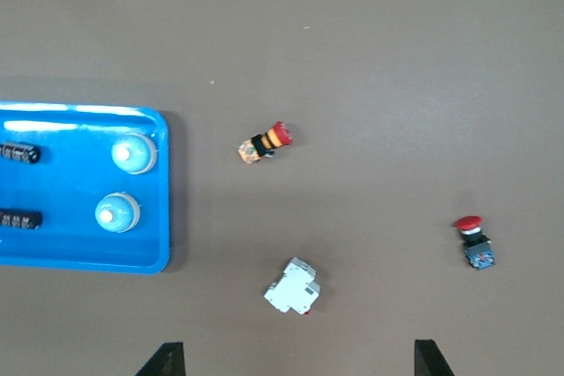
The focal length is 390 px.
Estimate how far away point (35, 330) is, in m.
0.688
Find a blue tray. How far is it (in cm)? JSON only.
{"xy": [75, 173], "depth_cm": 63.8}
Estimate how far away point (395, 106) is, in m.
0.592
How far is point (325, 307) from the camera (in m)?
0.649
